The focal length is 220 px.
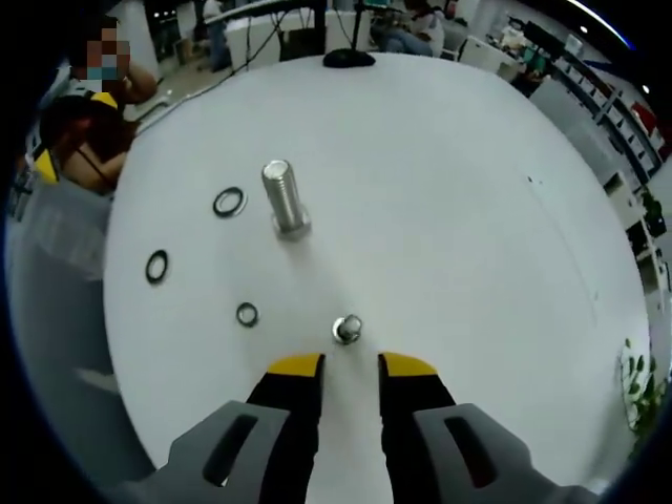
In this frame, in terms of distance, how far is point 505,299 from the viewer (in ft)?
0.541

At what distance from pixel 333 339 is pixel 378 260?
0.069 meters

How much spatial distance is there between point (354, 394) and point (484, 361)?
0.362 feet

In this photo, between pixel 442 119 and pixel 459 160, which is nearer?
pixel 459 160

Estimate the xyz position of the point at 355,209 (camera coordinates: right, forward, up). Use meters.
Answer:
(0.011, 0.191, 0.042)

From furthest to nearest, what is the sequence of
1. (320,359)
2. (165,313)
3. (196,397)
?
1. (165,313)
2. (196,397)
3. (320,359)

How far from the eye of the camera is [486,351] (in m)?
0.147

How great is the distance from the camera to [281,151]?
0.710ft

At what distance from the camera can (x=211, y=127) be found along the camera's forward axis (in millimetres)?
240

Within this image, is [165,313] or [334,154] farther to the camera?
[334,154]

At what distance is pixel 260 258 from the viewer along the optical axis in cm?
17.0

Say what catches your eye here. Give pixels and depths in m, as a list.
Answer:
- large upright bolt [284, 200]: 0.137 m
- large washer [228, 202]: 0.190 m
- small washer [248, 315]: 0.152 m
- small upright bolt [345, 330]: 0.152 m

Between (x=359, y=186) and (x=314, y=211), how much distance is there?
5.0 centimetres

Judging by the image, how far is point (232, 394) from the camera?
128 millimetres

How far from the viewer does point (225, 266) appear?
166 mm

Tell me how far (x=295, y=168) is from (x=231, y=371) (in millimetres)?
191

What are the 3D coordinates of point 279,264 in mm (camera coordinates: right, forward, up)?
(-49, 169, -5)

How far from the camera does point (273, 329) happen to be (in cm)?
15.0
